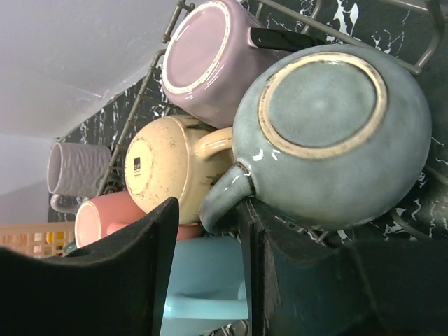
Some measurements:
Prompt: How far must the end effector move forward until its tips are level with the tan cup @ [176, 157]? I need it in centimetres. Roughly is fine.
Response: 6 centimetres

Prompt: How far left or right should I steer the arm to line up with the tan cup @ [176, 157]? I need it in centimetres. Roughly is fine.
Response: left by 3 centimetres

